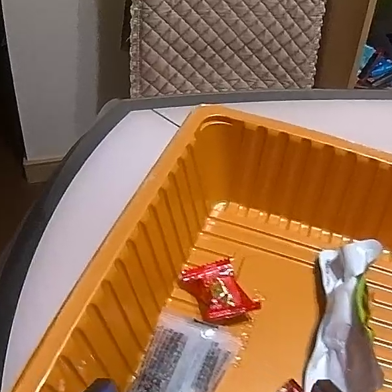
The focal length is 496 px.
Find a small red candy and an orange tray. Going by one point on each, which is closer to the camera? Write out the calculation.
Small red candy: pixel (219, 292), depth ≈ 29.8 cm
Orange tray: pixel (109, 274), depth ≈ 24.6 cm
Depths: 24.6 < 29.8
Closer to the camera: orange tray
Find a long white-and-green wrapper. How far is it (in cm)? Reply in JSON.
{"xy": [344, 324], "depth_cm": 28.1}
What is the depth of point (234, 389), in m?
0.278
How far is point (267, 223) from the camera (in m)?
0.364
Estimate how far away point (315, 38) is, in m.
1.032
